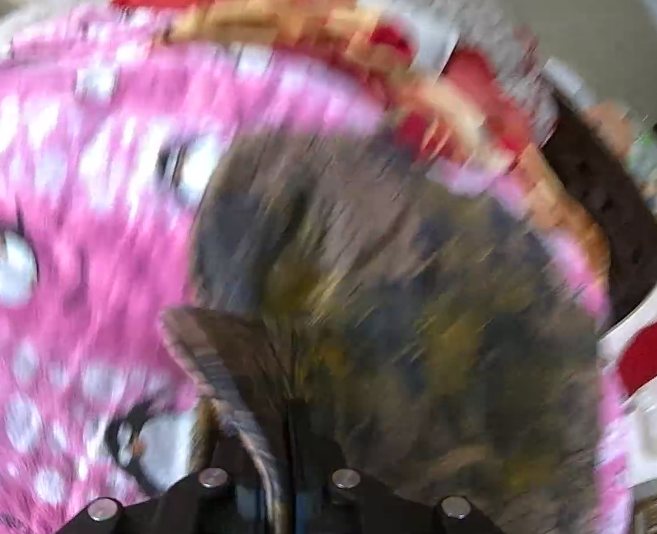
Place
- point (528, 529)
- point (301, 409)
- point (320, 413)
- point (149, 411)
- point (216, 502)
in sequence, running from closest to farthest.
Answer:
point (216, 502)
point (301, 409)
point (149, 411)
point (320, 413)
point (528, 529)

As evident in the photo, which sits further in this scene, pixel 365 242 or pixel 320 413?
pixel 365 242

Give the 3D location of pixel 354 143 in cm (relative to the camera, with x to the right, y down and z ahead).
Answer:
(1.9, -8.1, 22.5)

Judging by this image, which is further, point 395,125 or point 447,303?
point 395,125

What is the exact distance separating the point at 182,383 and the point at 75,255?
79 mm

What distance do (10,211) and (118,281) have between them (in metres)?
0.072

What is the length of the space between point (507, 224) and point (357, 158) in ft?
0.558

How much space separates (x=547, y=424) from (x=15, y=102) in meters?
0.449

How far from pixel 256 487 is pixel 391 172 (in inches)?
8.15

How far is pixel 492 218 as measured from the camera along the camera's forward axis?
28.9cm

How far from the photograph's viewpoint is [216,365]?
0.100m

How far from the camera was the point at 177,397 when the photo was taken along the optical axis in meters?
0.133

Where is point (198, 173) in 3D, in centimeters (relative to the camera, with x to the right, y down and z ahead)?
(-6.6, -5.1, 17.4)

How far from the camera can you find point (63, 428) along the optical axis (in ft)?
0.319

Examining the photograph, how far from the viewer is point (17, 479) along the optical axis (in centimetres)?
7.5

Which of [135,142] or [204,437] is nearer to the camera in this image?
[204,437]

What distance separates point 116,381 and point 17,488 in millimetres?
65

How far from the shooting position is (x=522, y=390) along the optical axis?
0.235m

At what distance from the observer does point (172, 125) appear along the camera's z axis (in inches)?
6.96

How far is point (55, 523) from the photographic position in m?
0.076

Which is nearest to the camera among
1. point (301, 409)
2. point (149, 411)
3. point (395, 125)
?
point (301, 409)

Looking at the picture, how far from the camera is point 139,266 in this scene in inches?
5.92

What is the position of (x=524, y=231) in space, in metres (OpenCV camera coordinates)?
(0.194, -0.040, 0.313)
